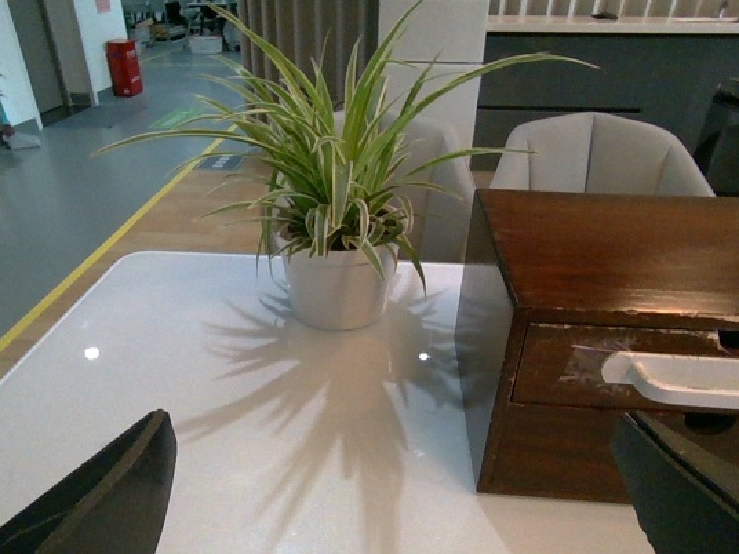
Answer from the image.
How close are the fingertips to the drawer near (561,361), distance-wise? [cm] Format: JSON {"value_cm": 34.6}
